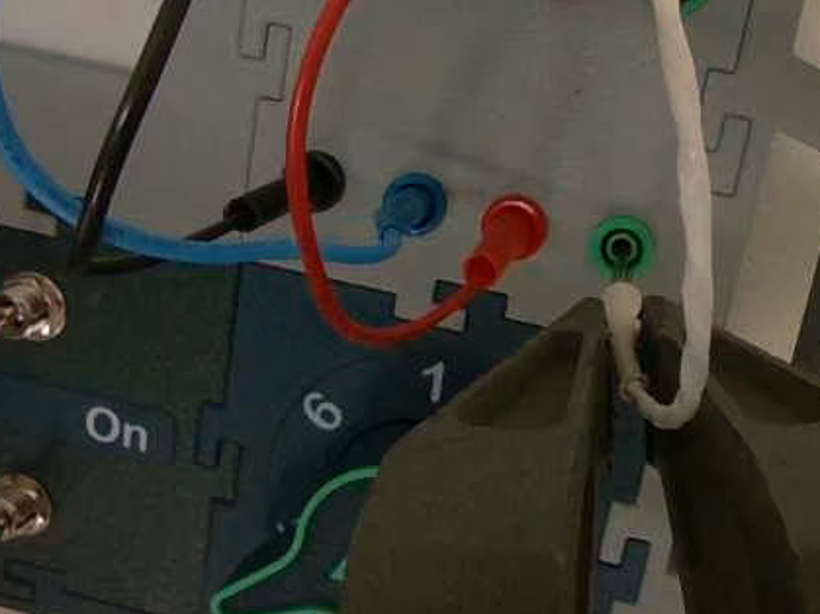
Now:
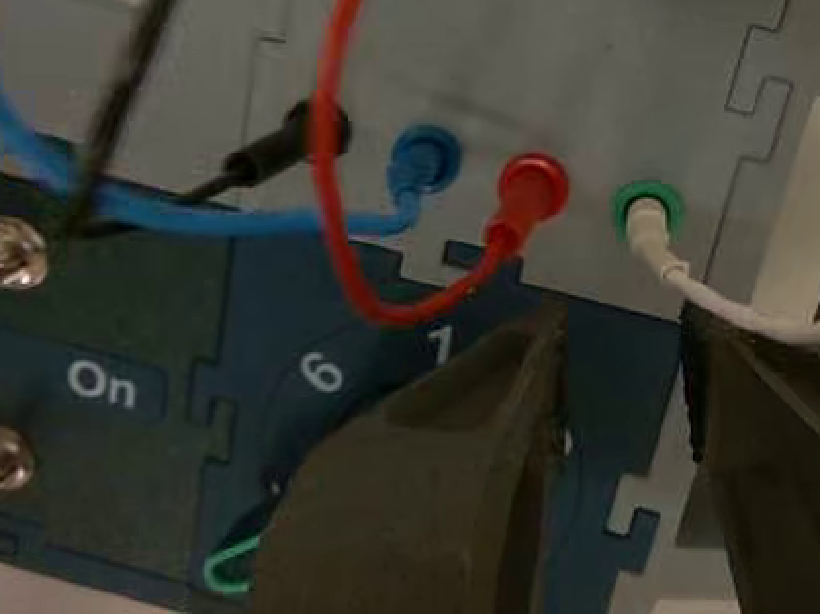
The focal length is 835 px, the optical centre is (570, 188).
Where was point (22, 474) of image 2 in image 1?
[40, 520]
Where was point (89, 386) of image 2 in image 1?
[104, 431]
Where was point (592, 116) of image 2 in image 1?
[566, 158]
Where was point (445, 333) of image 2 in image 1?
[437, 370]
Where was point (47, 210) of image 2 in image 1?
[67, 264]
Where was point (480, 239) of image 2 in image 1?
[462, 272]
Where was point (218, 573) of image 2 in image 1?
[226, 611]
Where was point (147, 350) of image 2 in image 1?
[158, 396]
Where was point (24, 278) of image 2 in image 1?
[44, 329]
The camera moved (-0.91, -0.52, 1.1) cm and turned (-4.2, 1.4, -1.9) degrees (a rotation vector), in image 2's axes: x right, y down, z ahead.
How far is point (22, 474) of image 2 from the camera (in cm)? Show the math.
In image 1: (40, 520)
Lens distortion: small
With the camera's turn undone = (40, 520) rotated by (4.2, -1.4, 1.9) degrees = (15, 438)
Shift in y = 438 - 474 = -36 px
Pixels from centre = 438 - 188 = 250 px
Depth = (focal length × move down - pixels from centre × move ahead) / shift = (835 × (-0.52) - 250 × 1.1) / (-36) = (-434.2 - 275) / (-36) = -709.2 / (-36) = 19.7 cm
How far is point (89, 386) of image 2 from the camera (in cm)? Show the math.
In image 1: (104, 431)
Lens distortion: small
With the camera's turn undone = (104, 431) rotated by (4.2, -1.4, 1.9) degrees = (79, 353)
Shift in y = 353 - 386 = -33 px
Pixels from centre = 353 - 188 = 165 px
Depth = (focal length × move down - pixels from centre × move ahead) / shift = (835 × (-0.52) - 165 × 1.1) / (-33) = (-434.2 - 181.5) / (-33) = -615.7 / (-33) = 18.7 cm
